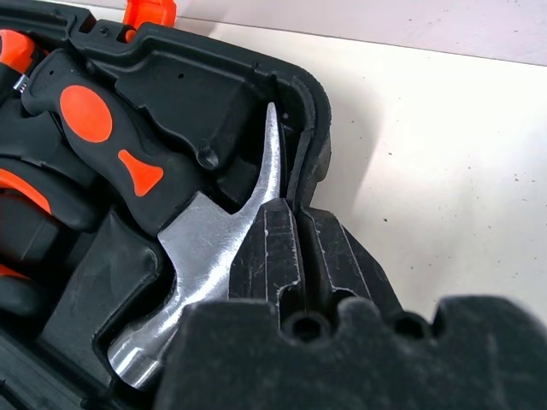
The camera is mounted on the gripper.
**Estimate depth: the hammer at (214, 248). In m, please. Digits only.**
0.114

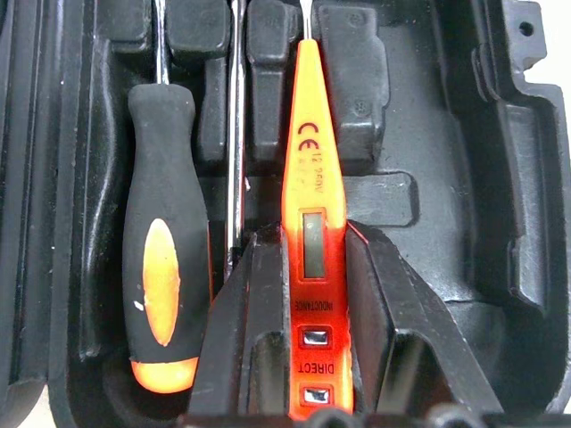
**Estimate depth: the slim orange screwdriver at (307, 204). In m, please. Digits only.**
0.089

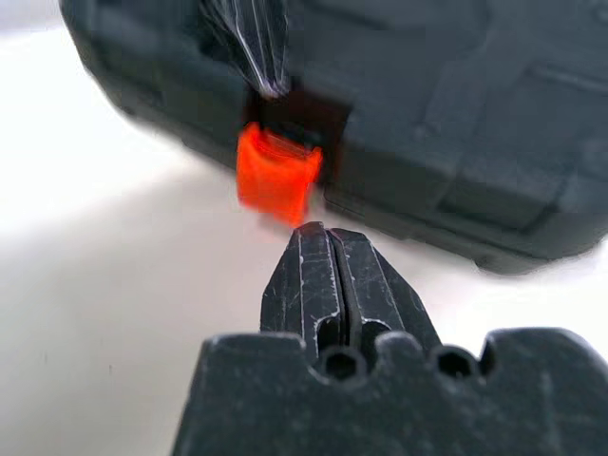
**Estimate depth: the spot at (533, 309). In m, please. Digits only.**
0.146

